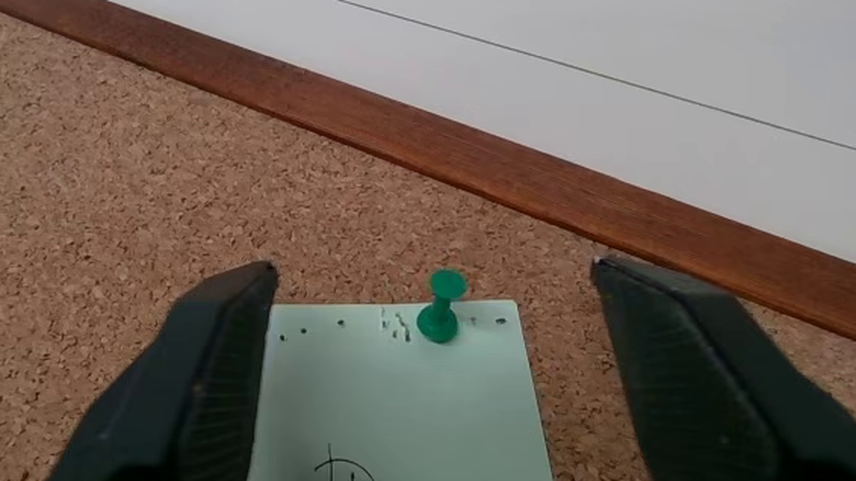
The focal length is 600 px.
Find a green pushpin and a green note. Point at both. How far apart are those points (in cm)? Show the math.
Green pushpin: pixel (439, 306), depth ≈ 11.2 cm
Green note: pixel (409, 466), depth ≈ 10.0 cm
Gap across the image ≈ 2.6 cm
Depth gap = 11.2 − 10.0 = 1.2 cm
Straight-line distance = √(gap across the image² + depth gap²) = √(2.6² + 1.2²) = 2.9 cm
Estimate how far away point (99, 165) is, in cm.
14.0
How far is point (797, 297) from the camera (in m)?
0.120
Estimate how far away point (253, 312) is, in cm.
9.1
